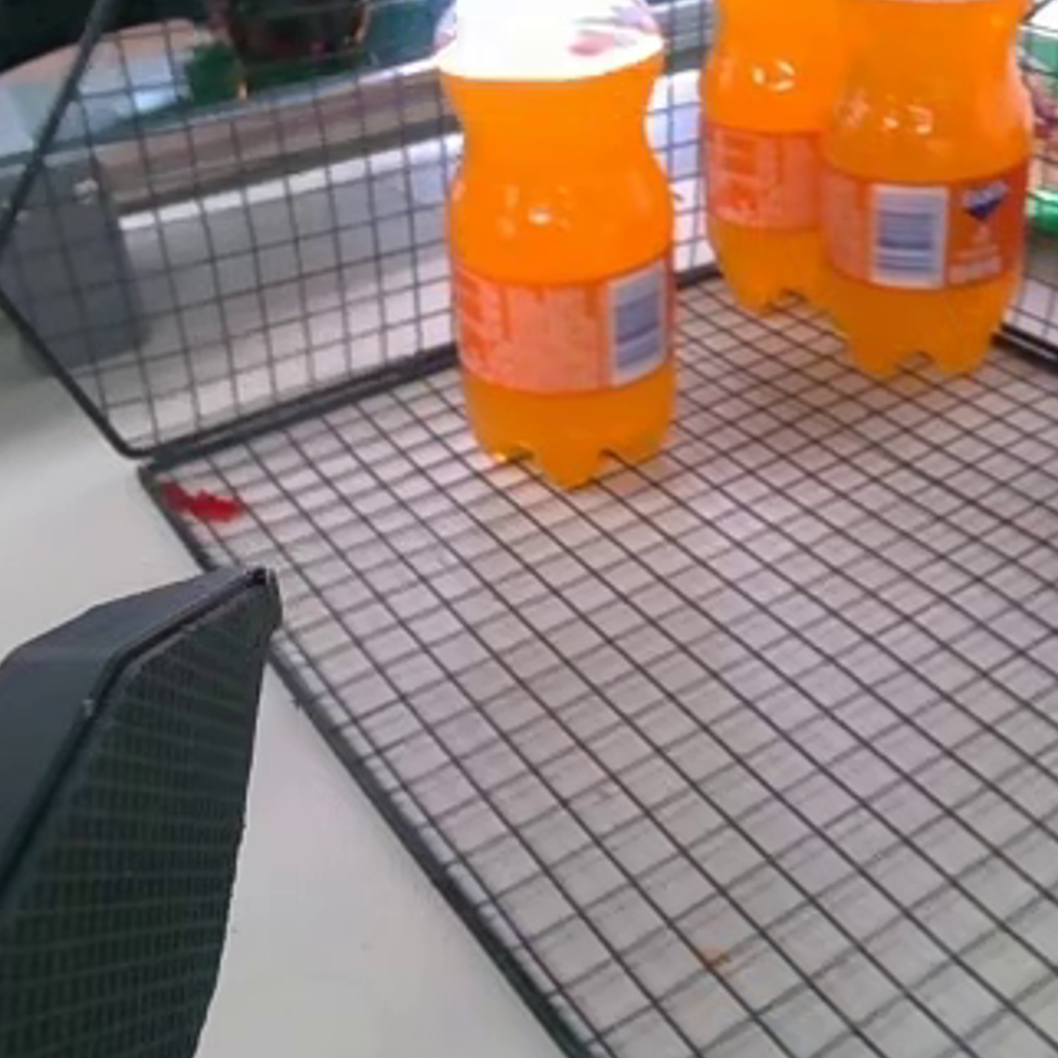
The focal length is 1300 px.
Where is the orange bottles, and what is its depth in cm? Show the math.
Position in the image: (560, 211)
Edges: (455, 175), (662, 166)
Span in pixels = sqrt((662 - 455)^2 + (175 - 166)^2) = 207 px
True span ≈ 5.4 cm
Depth = focal length * true span / span in pixels = 1300 * 5.4 / 207 = 33.9 cm
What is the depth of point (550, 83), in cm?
31.3
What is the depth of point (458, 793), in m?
0.282
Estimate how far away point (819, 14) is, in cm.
39.7
